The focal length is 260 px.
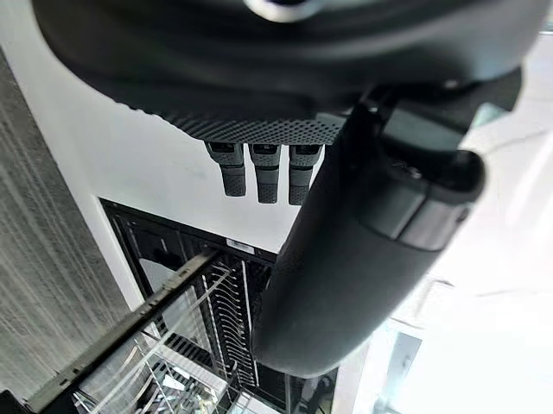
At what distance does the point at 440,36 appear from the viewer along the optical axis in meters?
0.037

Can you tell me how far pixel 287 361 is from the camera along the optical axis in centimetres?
7.8

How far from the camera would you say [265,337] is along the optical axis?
0.080 m

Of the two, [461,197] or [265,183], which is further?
[265,183]

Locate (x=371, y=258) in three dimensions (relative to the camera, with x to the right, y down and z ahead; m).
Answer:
(0.017, 0.008, 0.052)

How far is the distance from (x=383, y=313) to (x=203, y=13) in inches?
2.62

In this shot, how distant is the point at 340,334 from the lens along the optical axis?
0.066m

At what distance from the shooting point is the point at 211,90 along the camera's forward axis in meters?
0.048

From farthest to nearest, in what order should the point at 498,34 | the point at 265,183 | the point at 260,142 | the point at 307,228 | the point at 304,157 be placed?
the point at 265,183
the point at 304,157
the point at 260,142
the point at 307,228
the point at 498,34

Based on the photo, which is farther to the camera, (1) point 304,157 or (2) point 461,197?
(1) point 304,157

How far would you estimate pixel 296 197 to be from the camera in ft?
0.597

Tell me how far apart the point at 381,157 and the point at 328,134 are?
43 millimetres

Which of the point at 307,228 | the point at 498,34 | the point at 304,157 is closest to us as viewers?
the point at 498,34

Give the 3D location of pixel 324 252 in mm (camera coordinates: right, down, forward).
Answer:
(8, 7, 56)

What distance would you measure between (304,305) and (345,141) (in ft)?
0.131

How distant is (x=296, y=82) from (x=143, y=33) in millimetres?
25

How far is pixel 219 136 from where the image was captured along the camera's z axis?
3.74 inches

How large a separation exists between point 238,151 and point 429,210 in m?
0.110

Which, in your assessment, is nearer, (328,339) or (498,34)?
(498,34)

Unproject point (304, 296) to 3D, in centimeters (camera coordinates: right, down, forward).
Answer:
(0.4, 1.9, 6.3)

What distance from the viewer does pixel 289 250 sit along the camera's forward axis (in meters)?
0.067

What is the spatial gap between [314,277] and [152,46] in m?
0.053

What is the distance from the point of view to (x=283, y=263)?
2.74 inches
